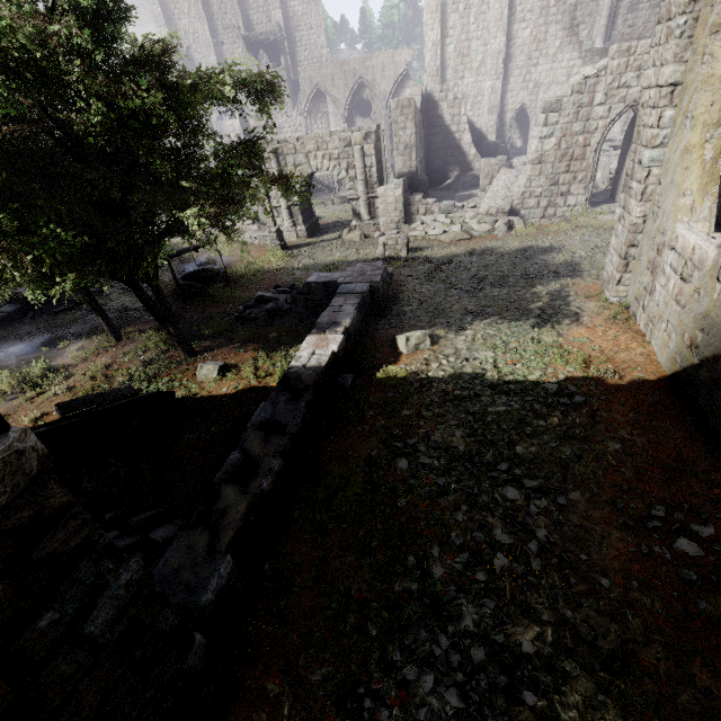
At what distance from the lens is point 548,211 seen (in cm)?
1712

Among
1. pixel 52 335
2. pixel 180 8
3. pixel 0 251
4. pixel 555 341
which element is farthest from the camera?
pixel 180 8

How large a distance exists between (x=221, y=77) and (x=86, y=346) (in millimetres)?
9991

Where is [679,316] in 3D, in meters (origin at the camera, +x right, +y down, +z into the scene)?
(5.90, -0.82, 6.66)

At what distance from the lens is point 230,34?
126ft

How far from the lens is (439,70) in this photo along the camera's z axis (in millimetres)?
30516

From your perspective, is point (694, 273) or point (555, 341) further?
point (555, 341)

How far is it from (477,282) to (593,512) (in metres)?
8.65

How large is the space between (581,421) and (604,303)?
203 inches

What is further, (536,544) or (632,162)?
(632,162)

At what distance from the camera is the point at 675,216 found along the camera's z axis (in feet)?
23.6

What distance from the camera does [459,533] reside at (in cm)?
477

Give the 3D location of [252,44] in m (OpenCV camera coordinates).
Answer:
(-12.39, -36.40, 41.53)

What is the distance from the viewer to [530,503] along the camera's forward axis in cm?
507

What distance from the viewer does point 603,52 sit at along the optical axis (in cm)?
2753

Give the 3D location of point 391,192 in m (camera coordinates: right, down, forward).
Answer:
(1.57, -8.56, 18.31)

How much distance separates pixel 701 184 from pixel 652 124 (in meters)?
1.89

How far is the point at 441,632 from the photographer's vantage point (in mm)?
3928

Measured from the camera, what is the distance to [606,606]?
155 inches

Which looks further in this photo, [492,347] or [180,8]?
[180,8]

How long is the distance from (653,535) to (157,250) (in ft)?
29.1

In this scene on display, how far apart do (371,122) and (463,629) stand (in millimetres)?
39517

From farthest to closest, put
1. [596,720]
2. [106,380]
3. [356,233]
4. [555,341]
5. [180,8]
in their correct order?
[180,8] → [356,233] → [106,380] → [555,341] → [596,720]
